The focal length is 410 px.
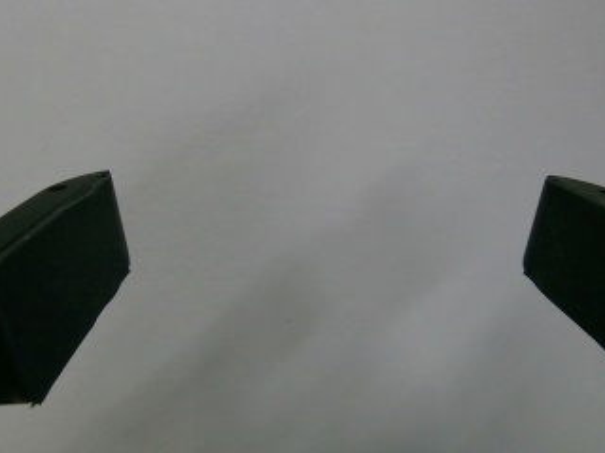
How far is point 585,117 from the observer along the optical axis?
0.603ft

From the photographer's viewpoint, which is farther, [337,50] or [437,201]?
[337,50]

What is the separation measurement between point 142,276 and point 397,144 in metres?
0.117

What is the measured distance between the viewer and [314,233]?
162 millimetres

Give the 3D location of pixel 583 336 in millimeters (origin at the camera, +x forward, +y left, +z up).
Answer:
(149, -103, -41)

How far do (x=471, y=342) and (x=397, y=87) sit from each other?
0.377 feet

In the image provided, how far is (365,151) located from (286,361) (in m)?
0.092

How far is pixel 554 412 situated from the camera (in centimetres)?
13.9

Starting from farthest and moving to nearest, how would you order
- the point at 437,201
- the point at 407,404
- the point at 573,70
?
the point at 573,70 > the point at 437,201 > the point at 407,404

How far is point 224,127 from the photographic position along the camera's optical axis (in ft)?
0.588

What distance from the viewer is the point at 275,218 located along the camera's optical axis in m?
0.164

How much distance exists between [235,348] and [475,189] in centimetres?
11.5

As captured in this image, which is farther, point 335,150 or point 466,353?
point 335,150

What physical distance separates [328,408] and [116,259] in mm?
90

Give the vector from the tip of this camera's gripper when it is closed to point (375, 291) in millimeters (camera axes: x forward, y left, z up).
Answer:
(46, -22, -29)

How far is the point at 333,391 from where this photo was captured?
0.461ft

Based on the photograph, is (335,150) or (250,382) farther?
(335,150)

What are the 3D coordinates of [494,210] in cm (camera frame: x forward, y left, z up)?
(16.7, -7.8, 0.7)

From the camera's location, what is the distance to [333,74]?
19.1 centimetres

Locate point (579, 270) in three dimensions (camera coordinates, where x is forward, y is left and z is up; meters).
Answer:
(0.074, -0.050, -0.008)

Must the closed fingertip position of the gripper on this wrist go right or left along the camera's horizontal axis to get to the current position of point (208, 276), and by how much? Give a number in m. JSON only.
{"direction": "left", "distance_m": 0.040}

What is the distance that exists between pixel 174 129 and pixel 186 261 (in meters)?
0.061

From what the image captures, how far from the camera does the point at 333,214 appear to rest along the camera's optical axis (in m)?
0.165

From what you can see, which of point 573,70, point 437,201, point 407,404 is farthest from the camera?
point 573,70

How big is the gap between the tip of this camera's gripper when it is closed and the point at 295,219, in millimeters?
56

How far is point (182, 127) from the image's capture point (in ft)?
0.587

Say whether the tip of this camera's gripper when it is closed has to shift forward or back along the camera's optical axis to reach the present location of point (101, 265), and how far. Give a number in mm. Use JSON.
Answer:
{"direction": "back", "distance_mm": 28}
